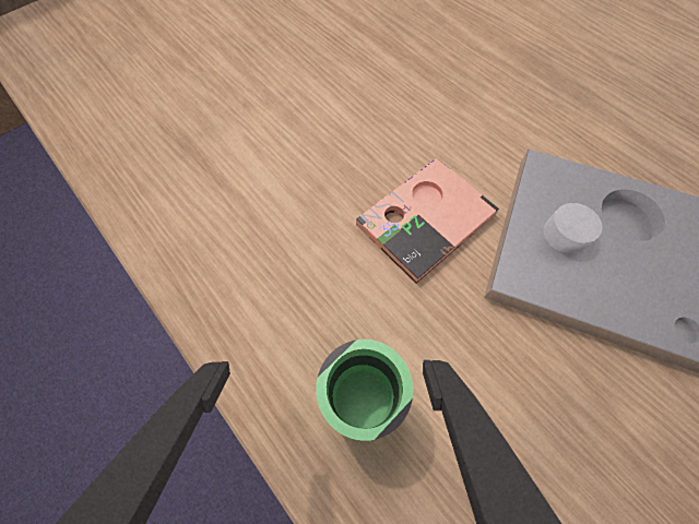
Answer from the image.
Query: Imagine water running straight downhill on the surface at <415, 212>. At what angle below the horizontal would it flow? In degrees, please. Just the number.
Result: 0
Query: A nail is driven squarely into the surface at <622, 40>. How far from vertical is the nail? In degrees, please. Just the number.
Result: 0
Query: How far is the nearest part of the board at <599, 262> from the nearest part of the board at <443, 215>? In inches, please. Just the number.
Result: 0.3
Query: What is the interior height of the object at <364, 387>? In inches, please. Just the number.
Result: 2.0
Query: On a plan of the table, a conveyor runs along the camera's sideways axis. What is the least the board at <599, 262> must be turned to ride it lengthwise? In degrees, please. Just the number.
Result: 22
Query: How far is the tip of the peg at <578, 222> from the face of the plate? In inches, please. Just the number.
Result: 0.6
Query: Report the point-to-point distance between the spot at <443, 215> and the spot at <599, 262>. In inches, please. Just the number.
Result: 3.8
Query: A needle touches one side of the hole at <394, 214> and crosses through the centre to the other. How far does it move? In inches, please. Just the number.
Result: 0.5
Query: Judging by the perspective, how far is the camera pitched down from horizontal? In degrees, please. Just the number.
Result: 65
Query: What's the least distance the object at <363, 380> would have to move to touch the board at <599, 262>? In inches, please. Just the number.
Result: 3.0
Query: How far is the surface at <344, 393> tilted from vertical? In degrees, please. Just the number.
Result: 89
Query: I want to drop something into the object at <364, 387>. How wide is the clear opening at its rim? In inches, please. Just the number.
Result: 1.3
